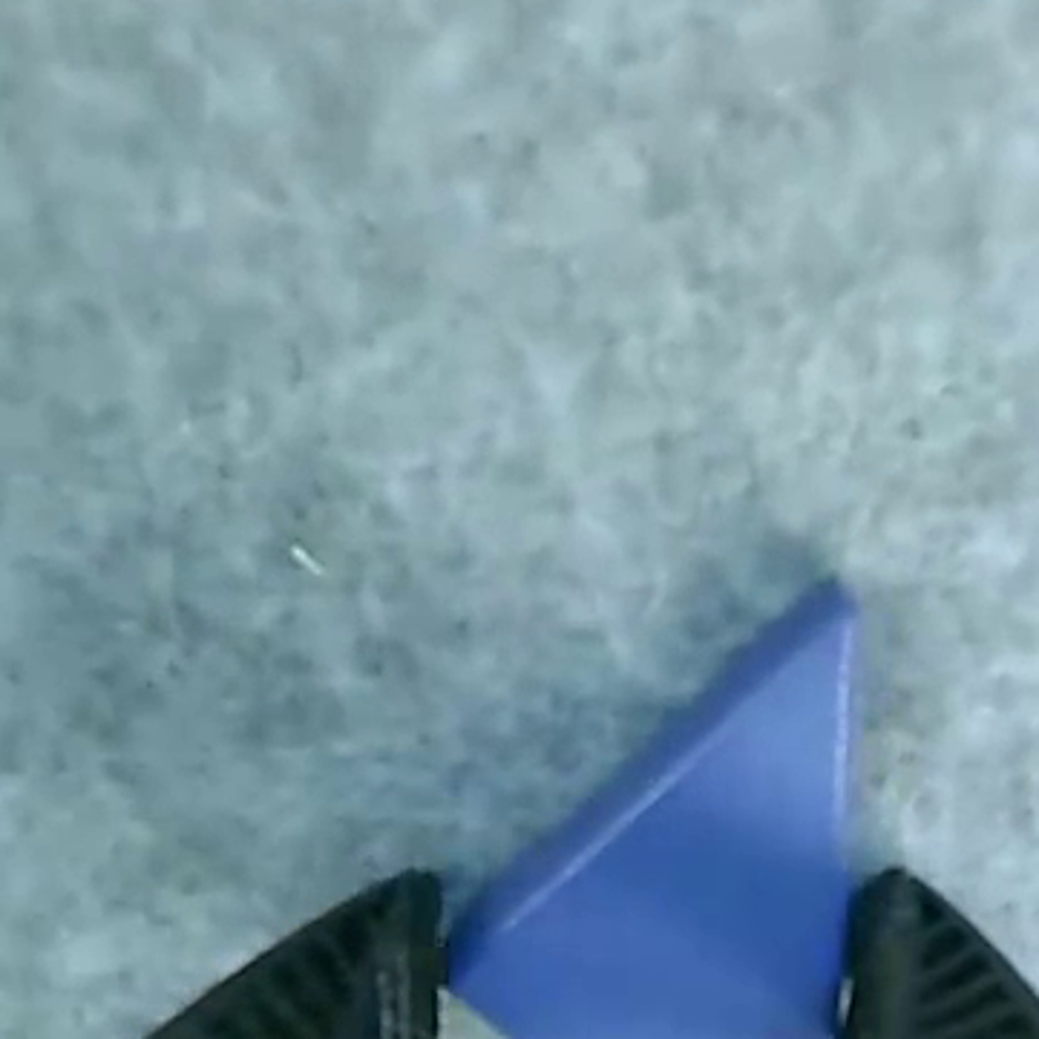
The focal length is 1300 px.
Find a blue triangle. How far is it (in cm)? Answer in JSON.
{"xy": [657, 951], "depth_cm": 11.0}
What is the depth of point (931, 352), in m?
0.101
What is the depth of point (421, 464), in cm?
10.6
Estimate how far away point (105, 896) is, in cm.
12.1
